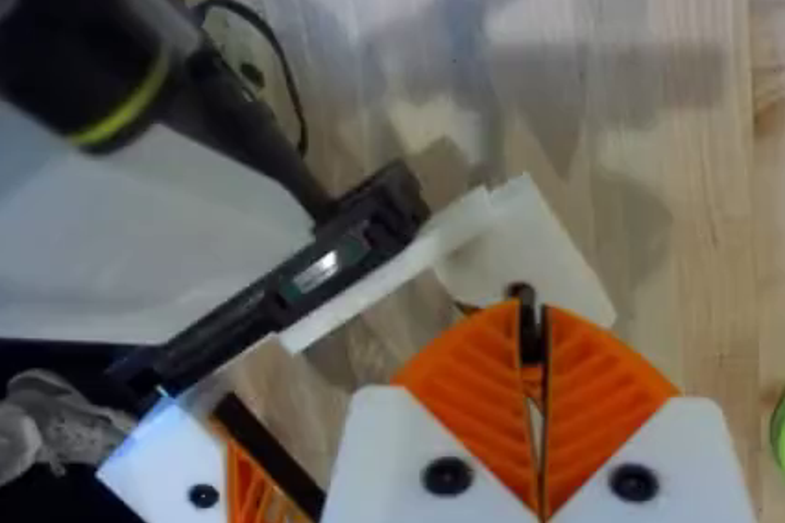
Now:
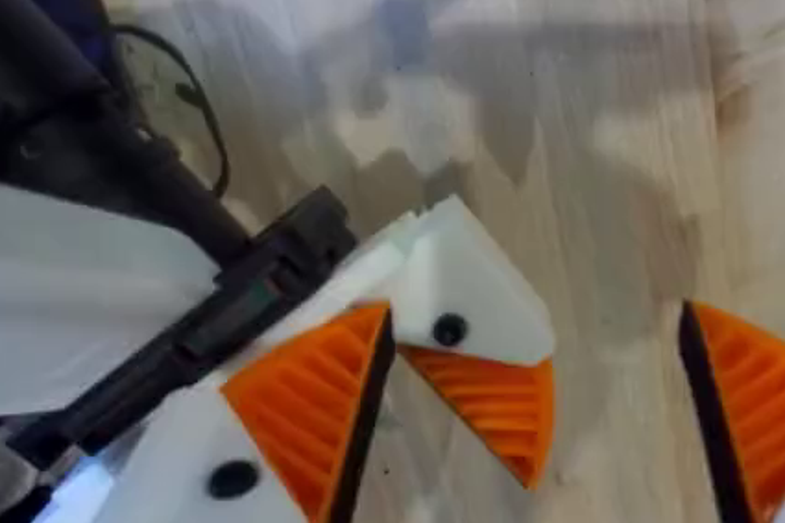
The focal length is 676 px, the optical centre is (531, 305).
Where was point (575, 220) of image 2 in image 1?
[611, 217]
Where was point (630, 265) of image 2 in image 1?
[661, 263]
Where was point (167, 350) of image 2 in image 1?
[260, 297]
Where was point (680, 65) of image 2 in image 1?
[722, 75]
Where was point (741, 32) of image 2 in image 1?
[782, 46]
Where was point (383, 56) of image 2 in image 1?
[441, 48]
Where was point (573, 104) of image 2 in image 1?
[618, 105]
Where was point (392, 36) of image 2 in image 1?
[451, 30]
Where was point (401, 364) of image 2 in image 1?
hidden
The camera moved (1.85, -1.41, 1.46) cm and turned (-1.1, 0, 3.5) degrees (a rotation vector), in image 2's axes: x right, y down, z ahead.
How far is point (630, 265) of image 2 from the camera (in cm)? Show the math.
In image 1: (661, 263)
Lens distortion: small
With the camera's turn undone = (661, 263) rotated by (1.1, 0, -3.5) degrees = (658, 242)
Parallax in x = 658 − 630 = 28 px
Pixels from centre = 658 − 531 = 127 px
Depth = (focal length × move right − pixels from centre × move ahead) ÷ parallax = (676 × 1.85 − 127 × 1.46) ÷ 28 = (1250.6 − 185.42) ÷ 28 = 1065.18 ÷ 28 = 38.0 cm
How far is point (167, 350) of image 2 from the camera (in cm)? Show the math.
In image 1: (260, 297)
Lens distortion: small
With the camera's turn undone = (260, 297) rotated by (1.1, 0, -3.5) degrees = (260, 301)
Parallax in x = 260 − 167 = 93 px
Pixels from centre = 260 − 531 = -271 px
Depth = (focal length × move right − pixels from centre × move ahead) ÷ parallax = (676 × 1.85 − (-271) × 1.46) ÷ 93 = (1250.6 − (-395.66)) ÷ 93 = 1646.26 ÷ 93 = 17.7 cm
